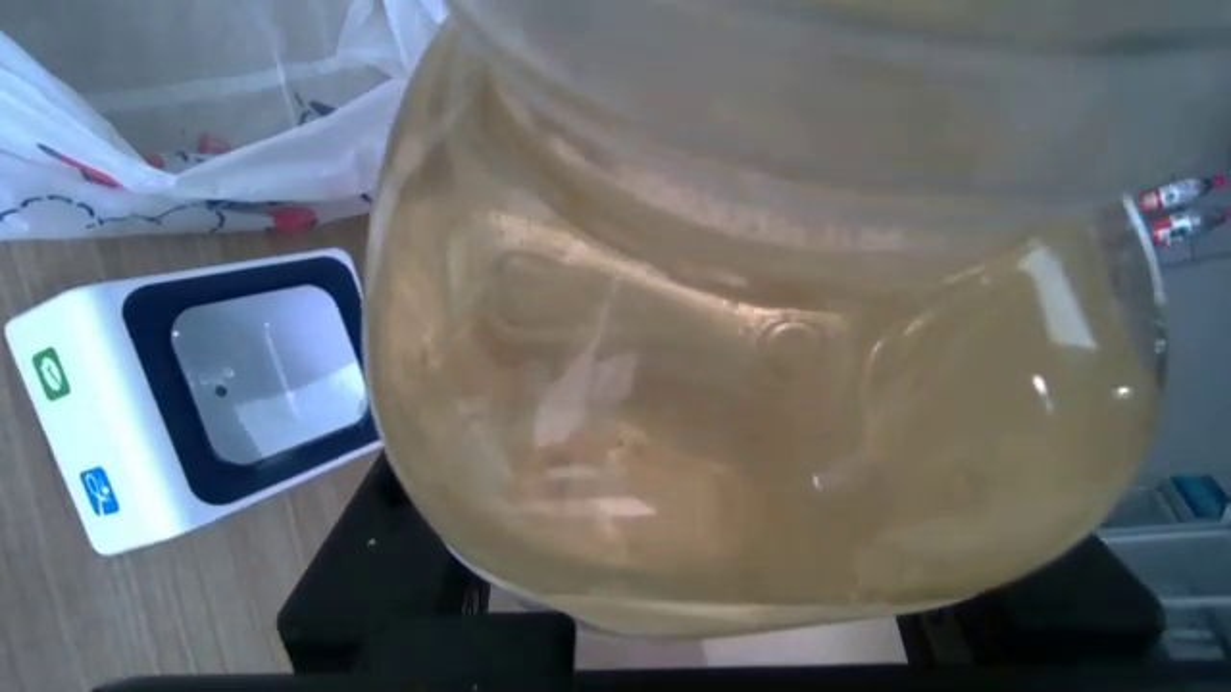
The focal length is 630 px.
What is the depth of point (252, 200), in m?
0.275
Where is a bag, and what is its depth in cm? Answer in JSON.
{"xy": [199, 112], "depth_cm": 31.3}
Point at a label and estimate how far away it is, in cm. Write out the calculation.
Pixel: (52, 381)
Edge pixels: (42, 352), (60, 397)
Apparent size = √((60 - 42)² + (397 - 352)²) = 48 px
Actual size ≈ 1.7 cm
Distance = focal length · actual size / apparent size = 630 · 1.7 / 48 = 22.3 cm
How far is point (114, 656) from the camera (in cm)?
23.8
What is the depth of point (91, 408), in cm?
21.9
